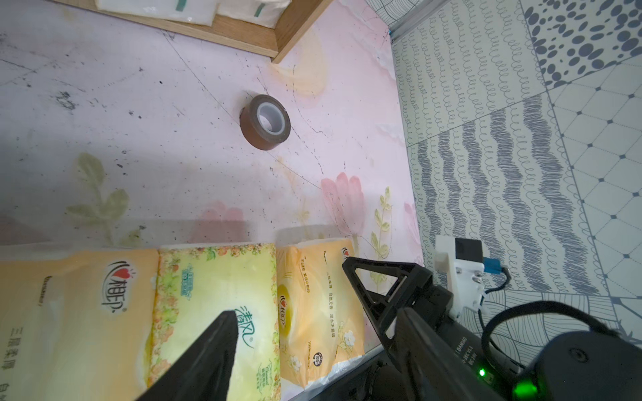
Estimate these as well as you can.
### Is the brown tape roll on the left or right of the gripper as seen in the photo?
left

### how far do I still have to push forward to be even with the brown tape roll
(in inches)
8.4

